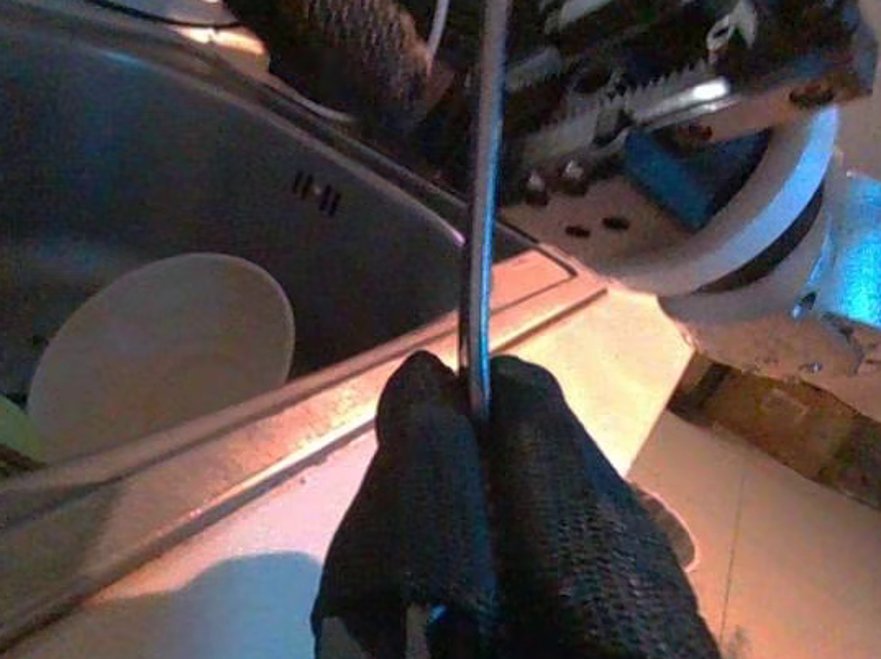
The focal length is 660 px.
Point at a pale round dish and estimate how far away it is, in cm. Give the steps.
Position in the image: (163, 345)
Opposite edges: (28, 393), (287, 299)
Apparent span = sqrt((287 - 28)^2 + (393 - 299)^2) = 276 px
Physical span ≈ 16.6 cm
Depth = focal length * physical span / apparent span = 660 * 16.6 / 276 = 39.7 cm
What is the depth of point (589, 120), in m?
0.125
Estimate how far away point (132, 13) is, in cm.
50.8
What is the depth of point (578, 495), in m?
0.064
